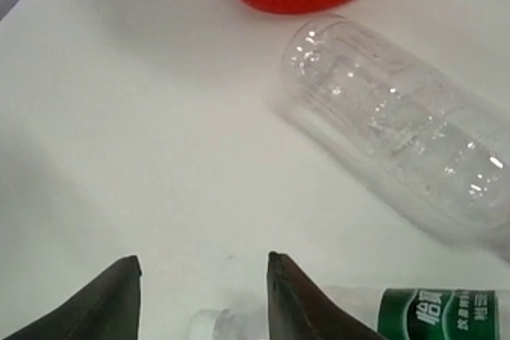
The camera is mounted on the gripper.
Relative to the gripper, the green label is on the right.
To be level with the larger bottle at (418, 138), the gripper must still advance 185 mm.
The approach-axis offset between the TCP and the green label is 50 mm.
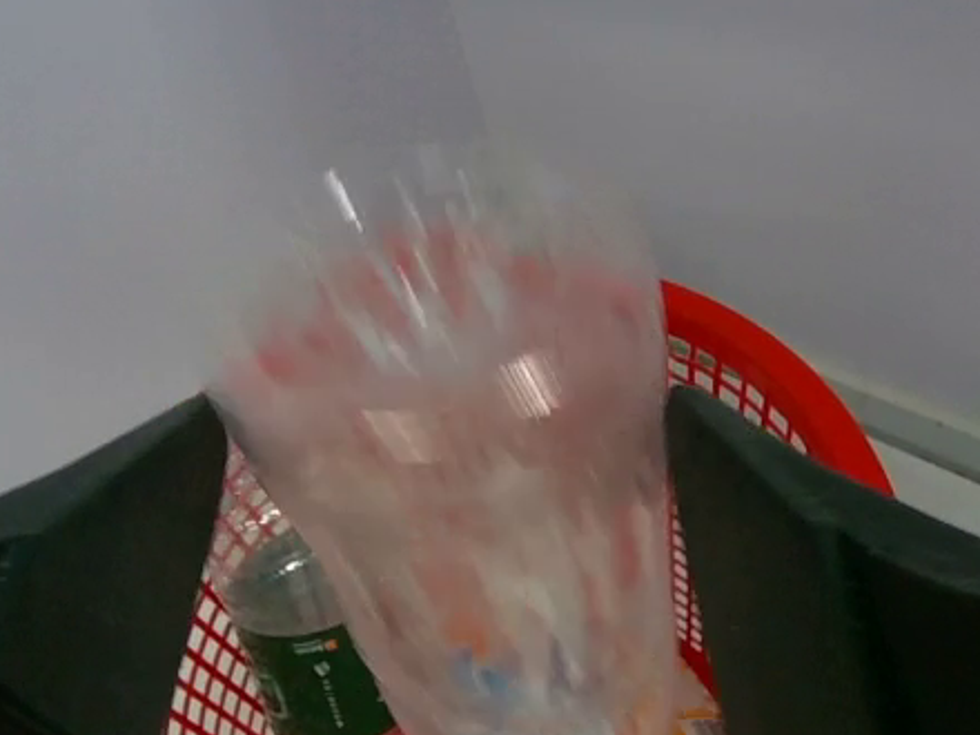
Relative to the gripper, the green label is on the left.
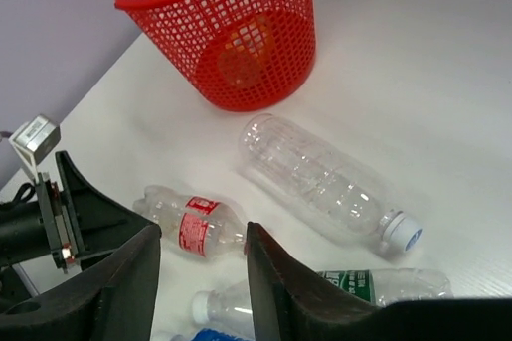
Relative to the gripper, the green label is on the right.
